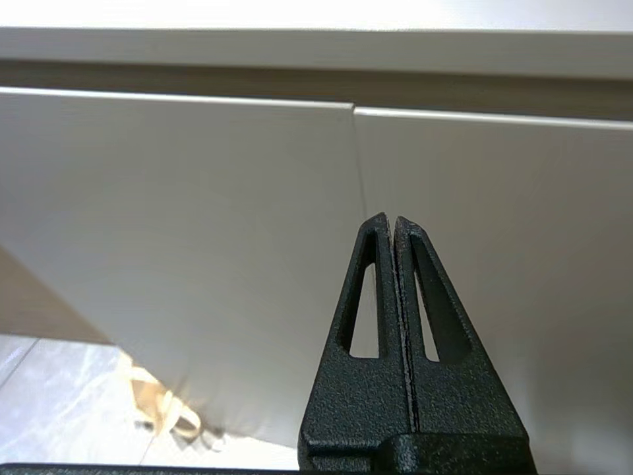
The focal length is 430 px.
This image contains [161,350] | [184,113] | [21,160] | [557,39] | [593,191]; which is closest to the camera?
[557,39]

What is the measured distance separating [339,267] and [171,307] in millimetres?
307

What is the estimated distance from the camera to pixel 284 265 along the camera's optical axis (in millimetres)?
451

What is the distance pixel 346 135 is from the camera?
296mm

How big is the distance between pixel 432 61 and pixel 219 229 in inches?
10.57

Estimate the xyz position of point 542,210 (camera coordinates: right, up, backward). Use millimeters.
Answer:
(161, 19, -290)

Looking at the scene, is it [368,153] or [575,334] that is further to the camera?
[575,334]

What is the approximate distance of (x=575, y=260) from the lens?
315mm

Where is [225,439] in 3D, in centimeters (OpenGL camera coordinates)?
(-21.4, -47.7, -102.6)

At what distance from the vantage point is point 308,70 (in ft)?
0.911

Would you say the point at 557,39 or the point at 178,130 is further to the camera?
the point at 178,130

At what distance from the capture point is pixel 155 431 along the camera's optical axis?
3.454ft

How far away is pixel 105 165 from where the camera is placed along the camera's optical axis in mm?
412

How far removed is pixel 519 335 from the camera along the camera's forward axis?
40.7 cm

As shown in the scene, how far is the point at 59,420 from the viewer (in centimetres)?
114.9

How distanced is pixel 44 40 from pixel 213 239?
0.689ft

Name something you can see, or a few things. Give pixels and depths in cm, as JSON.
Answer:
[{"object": "cabinet doors", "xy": [197, 218], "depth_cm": 43.2}]

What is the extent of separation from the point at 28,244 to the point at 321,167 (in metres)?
0.444
